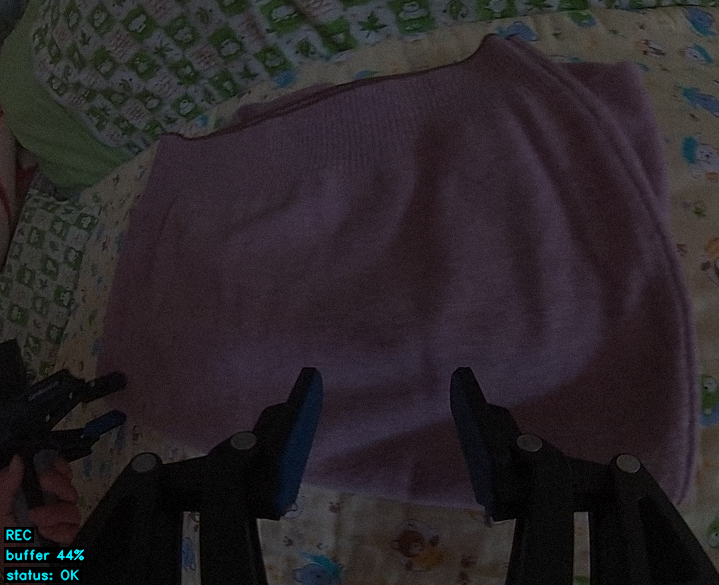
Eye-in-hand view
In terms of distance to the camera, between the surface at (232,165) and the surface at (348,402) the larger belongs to the surface at (232,165).
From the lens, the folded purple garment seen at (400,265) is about eighteen centimetres away.
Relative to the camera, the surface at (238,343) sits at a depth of twenty-one centimetres.
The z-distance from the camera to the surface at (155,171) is thirty-two centimetres.
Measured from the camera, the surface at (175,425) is twenty-one centimetres away.
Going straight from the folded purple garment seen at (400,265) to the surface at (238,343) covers eleven centimetres.
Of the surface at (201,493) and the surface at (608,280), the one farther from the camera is the surface at (608,280).
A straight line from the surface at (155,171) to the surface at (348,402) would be thirty-three centimetres long.
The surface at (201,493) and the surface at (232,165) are twenty-seven centimetres apart.
